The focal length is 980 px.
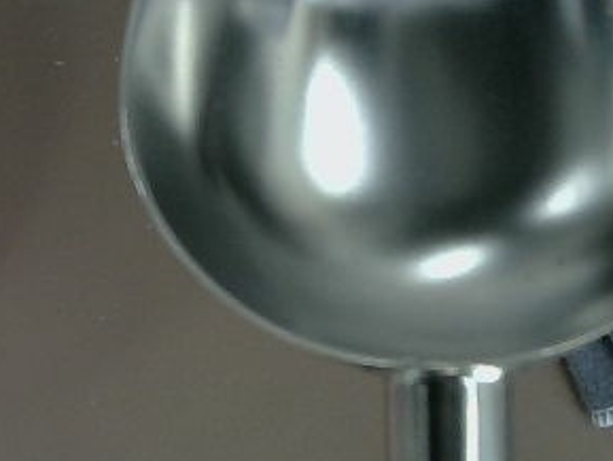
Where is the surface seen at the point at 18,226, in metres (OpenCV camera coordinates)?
(-0.103, -0.002, 0.360)

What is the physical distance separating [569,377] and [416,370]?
0.226 metres

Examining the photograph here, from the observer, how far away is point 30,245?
359 mm

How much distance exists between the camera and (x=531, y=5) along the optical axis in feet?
0.478

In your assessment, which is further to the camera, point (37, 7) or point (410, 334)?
point (37, 7)

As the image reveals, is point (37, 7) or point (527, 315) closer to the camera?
point (527, 315)

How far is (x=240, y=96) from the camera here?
150 millimetres

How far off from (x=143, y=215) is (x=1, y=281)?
2.25 inches

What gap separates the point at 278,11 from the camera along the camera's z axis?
0.150 m

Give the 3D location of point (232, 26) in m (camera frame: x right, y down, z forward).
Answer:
(-0.011, -0.031, 0.151)

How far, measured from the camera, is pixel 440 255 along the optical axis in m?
0.143

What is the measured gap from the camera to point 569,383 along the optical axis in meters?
0.326

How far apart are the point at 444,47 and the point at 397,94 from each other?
0.010m

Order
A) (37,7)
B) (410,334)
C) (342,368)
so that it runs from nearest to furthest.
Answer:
(410,334)
(342,368)
(37,7)

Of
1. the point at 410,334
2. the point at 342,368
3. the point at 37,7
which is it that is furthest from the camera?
the point at 37,7

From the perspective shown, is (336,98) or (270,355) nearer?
(336,98)

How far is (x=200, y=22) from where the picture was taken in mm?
151

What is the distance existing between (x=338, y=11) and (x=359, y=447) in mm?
217

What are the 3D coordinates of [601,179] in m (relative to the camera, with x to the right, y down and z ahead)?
(0.044, -0.008, 0.144)

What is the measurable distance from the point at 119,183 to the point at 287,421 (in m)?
0.103

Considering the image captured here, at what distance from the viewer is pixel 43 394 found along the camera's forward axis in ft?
1.168

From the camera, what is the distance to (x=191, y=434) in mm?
347

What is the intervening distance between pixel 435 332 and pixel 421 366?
2.1cm
